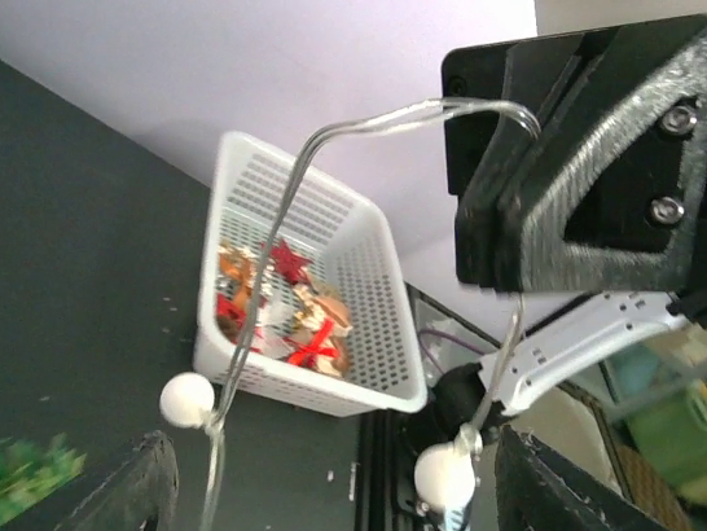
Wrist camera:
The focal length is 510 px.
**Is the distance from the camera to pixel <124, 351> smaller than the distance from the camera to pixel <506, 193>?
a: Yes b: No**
b

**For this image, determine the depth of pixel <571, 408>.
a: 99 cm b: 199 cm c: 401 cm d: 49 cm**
a

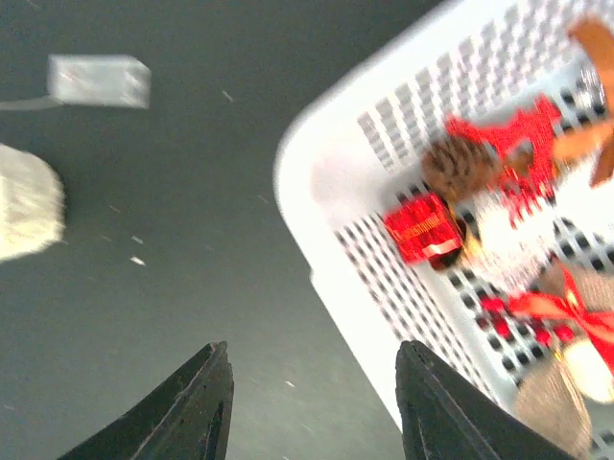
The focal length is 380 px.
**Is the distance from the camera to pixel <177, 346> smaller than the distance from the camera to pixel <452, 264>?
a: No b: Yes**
a

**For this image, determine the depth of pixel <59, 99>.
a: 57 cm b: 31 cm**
b

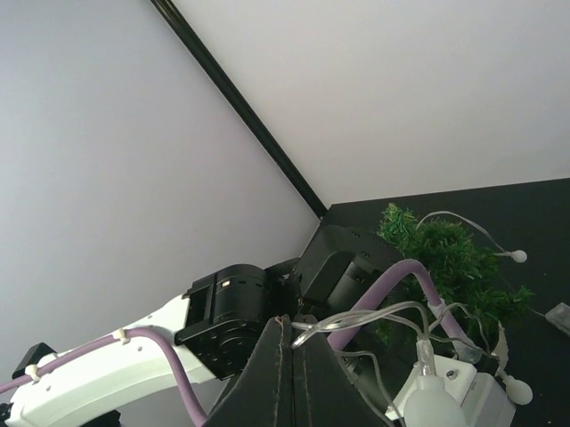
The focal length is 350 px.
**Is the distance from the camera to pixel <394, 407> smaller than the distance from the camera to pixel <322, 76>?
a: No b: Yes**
b

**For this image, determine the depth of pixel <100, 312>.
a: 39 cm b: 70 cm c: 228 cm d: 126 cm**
b

